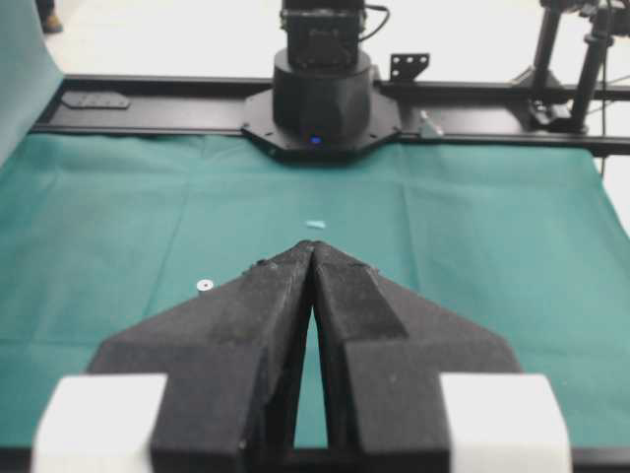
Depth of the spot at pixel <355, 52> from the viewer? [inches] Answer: 27.8in
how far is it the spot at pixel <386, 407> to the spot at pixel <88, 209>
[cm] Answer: 60.2cm
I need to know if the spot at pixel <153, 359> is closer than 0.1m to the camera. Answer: yep
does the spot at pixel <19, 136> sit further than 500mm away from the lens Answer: yep
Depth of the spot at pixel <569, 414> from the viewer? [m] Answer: 0.439m
